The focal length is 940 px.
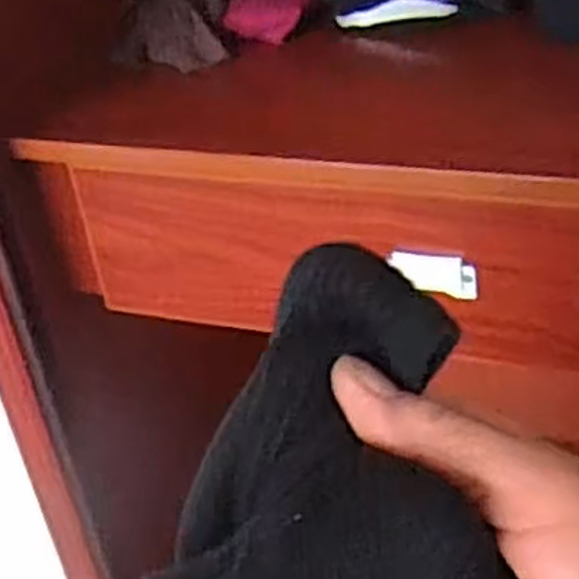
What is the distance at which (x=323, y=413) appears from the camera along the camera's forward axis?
0.232m

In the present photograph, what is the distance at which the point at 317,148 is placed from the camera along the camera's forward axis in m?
1.021

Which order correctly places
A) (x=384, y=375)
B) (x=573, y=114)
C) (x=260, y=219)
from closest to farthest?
(x=384, y=375) < (x=260, y=219) < (x=573, y=114)

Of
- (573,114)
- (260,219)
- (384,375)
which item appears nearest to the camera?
(384,375)

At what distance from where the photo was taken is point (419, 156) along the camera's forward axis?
101.6 cm

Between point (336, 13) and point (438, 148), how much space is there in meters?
0.178

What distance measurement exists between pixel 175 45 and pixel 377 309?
2.476 ft

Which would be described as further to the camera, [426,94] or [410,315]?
[426,94]

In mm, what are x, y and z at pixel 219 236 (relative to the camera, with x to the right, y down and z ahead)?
(-64, -48, 870)

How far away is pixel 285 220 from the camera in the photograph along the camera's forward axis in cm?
84.7

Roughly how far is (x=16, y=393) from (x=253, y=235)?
27.3cm

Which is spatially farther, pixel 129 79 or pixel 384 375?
pixel 129 79

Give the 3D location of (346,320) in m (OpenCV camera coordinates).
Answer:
(0.014, 0.008, 0.239)

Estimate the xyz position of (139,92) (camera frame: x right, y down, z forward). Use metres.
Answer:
(-0.157, -0.206, 0.987)

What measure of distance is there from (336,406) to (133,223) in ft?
2.185

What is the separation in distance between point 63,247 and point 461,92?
440 millimetres

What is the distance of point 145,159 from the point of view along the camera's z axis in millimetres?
870

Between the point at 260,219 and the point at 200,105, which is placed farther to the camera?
the point at 200,105

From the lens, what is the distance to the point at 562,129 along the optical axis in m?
0.958

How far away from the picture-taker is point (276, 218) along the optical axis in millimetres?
849

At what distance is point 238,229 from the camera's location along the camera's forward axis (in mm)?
863

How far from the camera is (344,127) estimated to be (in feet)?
3.341

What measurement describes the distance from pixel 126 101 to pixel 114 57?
4.5cm
